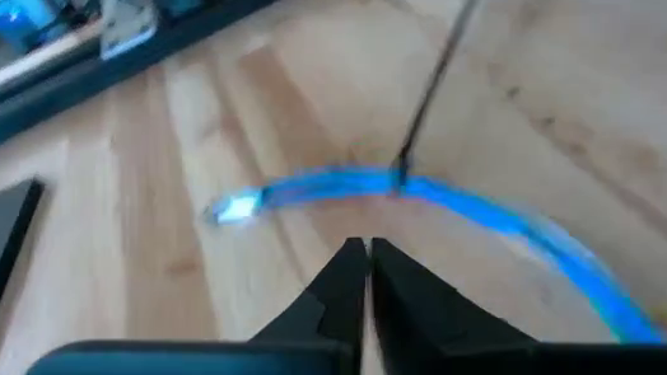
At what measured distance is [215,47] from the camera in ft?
1.138

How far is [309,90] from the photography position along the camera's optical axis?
27.1cm

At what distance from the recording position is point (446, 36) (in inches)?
10.45

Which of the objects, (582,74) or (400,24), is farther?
(400,24)

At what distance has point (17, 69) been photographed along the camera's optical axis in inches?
16.55

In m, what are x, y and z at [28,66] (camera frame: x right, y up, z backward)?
(-0.304, 0.120, -0.401)

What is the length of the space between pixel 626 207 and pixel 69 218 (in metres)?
0.302

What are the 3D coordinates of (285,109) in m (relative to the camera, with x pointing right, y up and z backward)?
(-0.031, 0.050, -0.265)

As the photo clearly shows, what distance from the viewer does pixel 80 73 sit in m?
0.346

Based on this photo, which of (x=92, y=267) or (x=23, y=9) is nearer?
(x=92, y=267)

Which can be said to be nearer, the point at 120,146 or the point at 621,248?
the point at 621,248

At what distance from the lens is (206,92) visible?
306 mm

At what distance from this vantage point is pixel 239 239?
0.210m

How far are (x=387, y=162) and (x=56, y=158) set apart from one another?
260 mm

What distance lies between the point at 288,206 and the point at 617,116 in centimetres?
16.3

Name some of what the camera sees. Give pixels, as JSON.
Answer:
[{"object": "cables", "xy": [428, 190]}]

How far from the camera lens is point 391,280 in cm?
8.1

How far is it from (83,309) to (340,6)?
0.275 meters
